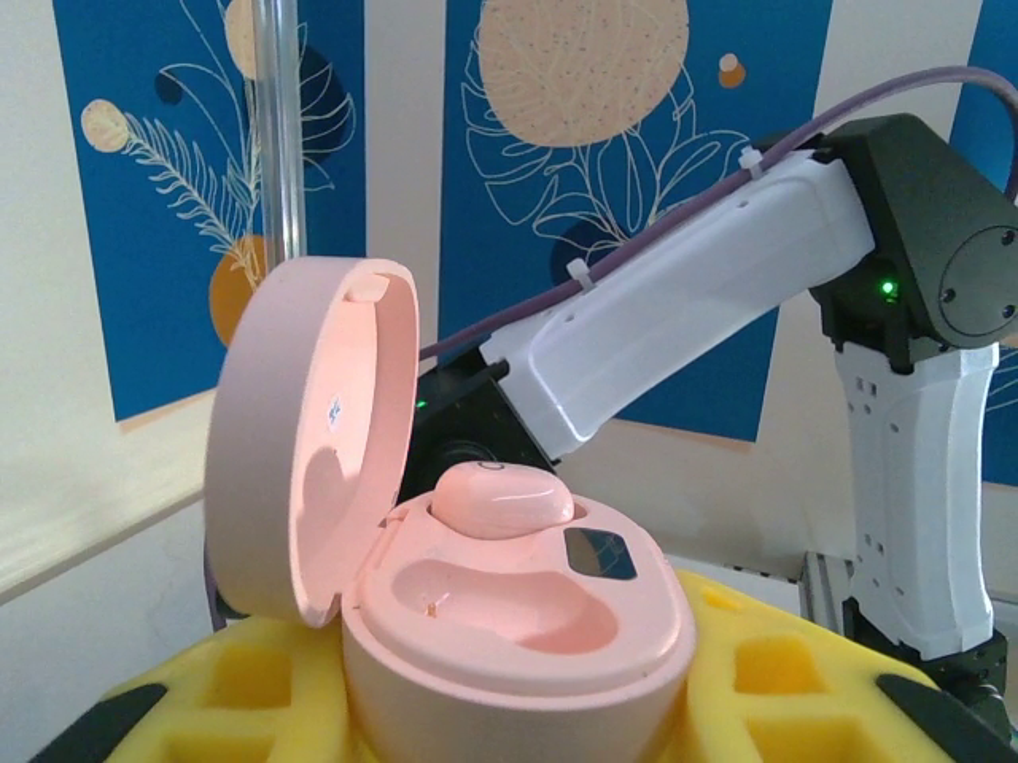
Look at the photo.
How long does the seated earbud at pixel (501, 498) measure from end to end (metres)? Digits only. 0.022
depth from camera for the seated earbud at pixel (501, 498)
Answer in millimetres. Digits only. 93
